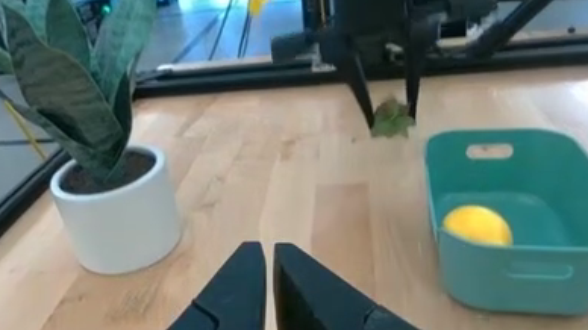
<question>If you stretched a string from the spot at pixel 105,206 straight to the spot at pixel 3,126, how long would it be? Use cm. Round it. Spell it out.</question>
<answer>three hundred thirty-two centimetres</answer>
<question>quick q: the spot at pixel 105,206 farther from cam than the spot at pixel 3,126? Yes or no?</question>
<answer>no</answer>
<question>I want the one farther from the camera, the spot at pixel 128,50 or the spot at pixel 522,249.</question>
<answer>the spot at pixel 128,50</answer>
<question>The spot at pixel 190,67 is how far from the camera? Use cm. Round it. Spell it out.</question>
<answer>eighty-three centimetres</answer>
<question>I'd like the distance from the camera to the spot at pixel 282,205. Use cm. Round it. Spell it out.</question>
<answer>forty-five centimetres</answer>
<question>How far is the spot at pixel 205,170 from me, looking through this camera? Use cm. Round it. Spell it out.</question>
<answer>fifty-two centimetres</answer>
